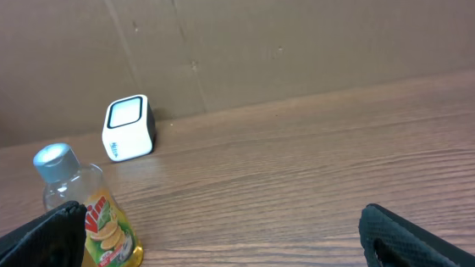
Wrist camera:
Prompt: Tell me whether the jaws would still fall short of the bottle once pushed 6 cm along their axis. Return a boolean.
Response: true

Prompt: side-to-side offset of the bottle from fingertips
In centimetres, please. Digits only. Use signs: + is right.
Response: -14.6

